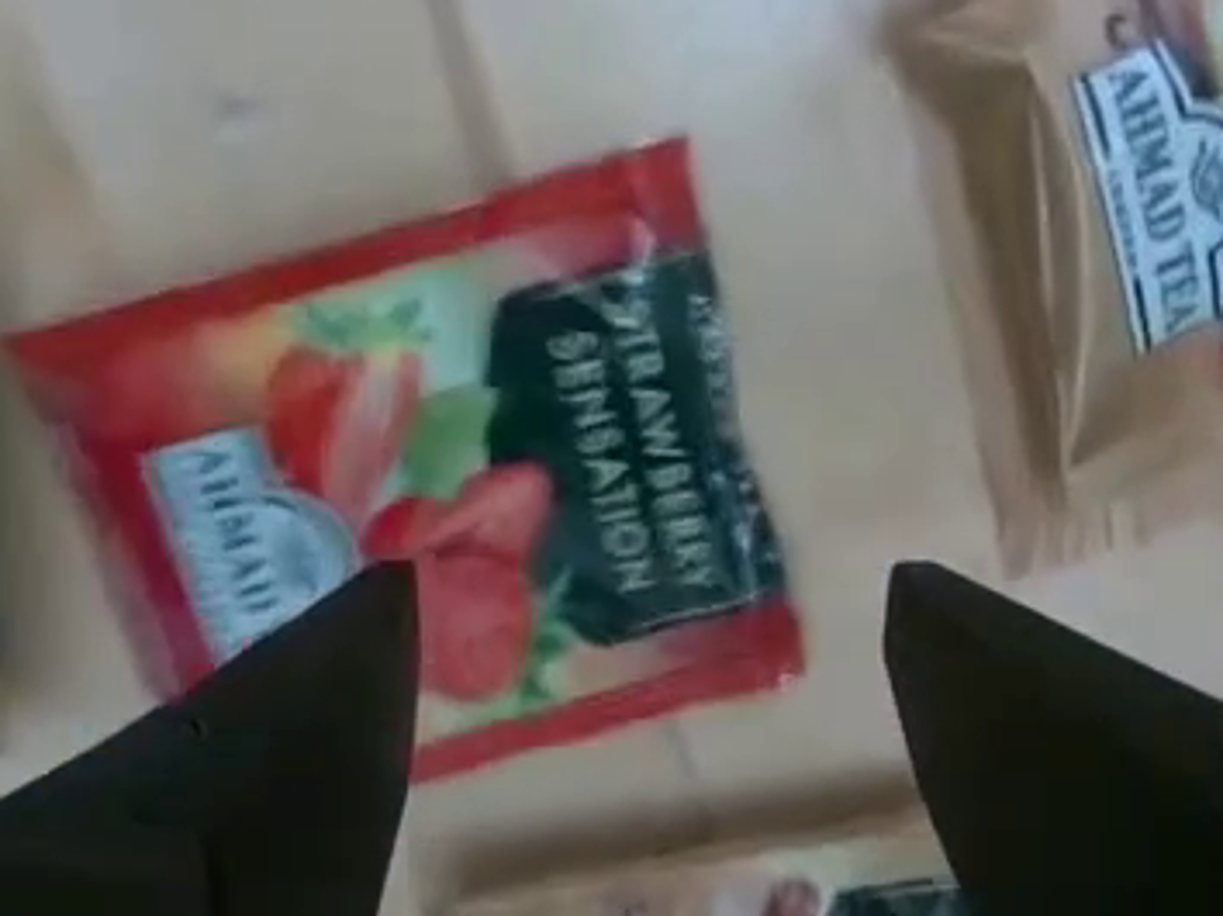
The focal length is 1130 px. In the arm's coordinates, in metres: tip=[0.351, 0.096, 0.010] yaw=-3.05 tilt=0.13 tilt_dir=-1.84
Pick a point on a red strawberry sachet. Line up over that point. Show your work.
Red strawberry sachet: at (433, 395)
Where the gripper would land: (632, 524)
Error right in the image ≈ -0.023 m
Error up in the image ≈ 0.015 m
Image right, in the arm's axes = (cos(yaw), sin(yaw)) = (cos(-3.05), sin(-3.05)) = (-0.996, -0.091)
Image up, in the arm's axes = (-sin(yaw), cos(yaw)) = (0.091, -0.996)
Move = error right × image right + error up × image up = -0.023 × (-0.996, -0.091) + 0.015 × (0.091, -0.996) = (0.024, -0.013) m
Goal = tip + move = (0.351, 0.096) + (0.024, -0.013) = (0.375, 0.083) m
Length of the move = √(0.024² + (-0.013)²) = 0.027 m
Already lined up (within 0.02 m)? 0.027 ≥ 0.02, so no
